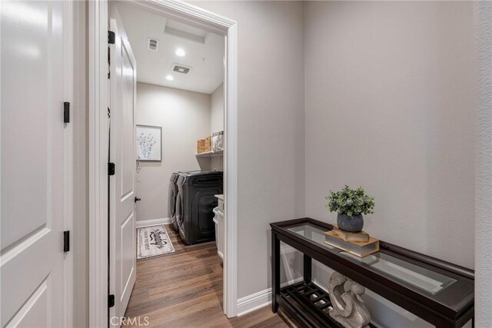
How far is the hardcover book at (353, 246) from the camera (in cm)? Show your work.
Opposite edges: (324, 240), (379, 250)
Actual span: about 32.9 cm
Span in the image = sqrt((379 - 324)^2 + (250 - 240)^2) = 56 px
Focal length: about 200 px
Depth = focal length * actual span / span in the image = 200 * 32.9 / 56 = 117.5 cm
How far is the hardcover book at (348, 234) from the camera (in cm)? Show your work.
Opposite edges: (332, 230), (369, 238)
Actual span: about 22.8 cm
Span in the image = sqrt((369 - 332)^2 + (238 - 230)^2) = 38 px
Depth = focal length * actual span / span in the image = 200 * 22.8 / 38 = 120.0 cm
